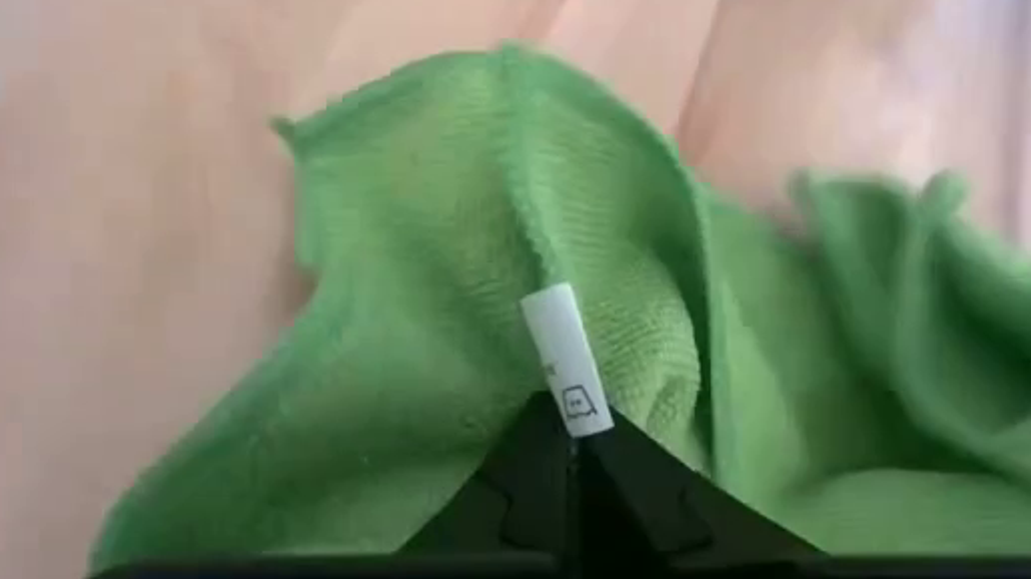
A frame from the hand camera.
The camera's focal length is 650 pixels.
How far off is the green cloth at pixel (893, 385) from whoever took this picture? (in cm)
17.5 cm.
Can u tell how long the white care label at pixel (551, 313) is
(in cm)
2.1 cm.
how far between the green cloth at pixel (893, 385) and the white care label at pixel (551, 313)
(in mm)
129 mm.
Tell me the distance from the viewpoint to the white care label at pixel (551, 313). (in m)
0.092 m.
